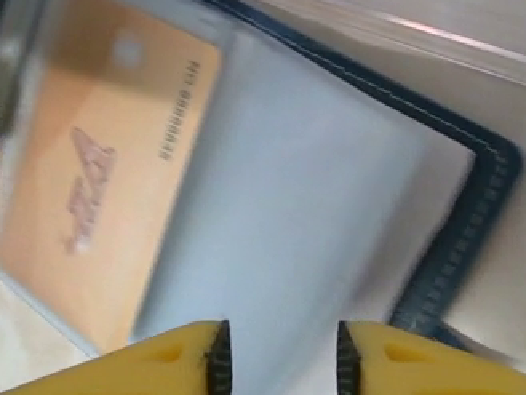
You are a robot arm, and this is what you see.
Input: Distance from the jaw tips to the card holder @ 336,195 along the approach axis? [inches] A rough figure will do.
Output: I'd say 2in.
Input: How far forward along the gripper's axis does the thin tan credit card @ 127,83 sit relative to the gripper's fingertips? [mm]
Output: 81mm in the pointing direction.
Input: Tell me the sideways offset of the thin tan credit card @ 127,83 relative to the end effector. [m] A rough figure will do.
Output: About 0.04m left.
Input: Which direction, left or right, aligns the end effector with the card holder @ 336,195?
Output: Going by the photo, right.
